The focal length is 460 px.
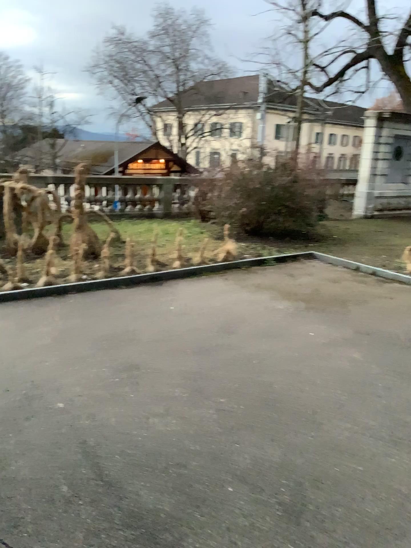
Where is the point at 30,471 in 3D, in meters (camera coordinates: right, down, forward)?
(-0.84, 0.98, 2.20)

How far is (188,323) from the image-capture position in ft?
13.8

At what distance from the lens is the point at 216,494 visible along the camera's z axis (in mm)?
2111

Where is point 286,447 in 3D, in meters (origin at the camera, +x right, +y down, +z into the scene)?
(0.45, 0.97, 2.47)

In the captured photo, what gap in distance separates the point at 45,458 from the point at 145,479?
1.76 feet

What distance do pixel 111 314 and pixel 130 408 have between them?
5.52 ft

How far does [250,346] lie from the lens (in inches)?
147

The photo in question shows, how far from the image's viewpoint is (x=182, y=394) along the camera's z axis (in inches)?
117

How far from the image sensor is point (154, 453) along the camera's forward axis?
237cm

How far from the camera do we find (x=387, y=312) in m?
4.65

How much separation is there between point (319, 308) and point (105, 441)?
291 centimetres

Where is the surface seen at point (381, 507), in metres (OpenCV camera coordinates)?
(0.80, 1.09, 2.08)

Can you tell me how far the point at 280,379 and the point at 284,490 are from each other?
3.66ft

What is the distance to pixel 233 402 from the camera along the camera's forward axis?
290 centimetres

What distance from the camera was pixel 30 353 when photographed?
3465mm

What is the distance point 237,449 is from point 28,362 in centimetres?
174

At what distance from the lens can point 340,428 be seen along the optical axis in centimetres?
267

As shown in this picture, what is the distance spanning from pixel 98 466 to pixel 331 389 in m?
1.63
